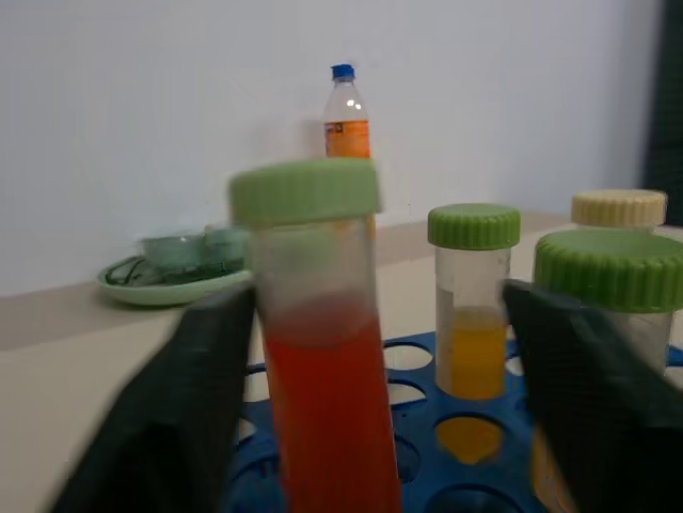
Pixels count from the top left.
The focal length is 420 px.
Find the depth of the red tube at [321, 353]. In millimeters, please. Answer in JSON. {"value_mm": 94}
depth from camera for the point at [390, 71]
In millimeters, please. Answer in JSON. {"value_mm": 690}
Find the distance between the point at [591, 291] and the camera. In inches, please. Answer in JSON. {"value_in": 3.8}
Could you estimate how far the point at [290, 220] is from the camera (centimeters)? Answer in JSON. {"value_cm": 8.6}
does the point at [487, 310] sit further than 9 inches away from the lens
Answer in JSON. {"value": false}
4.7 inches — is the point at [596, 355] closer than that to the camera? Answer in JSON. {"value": true}
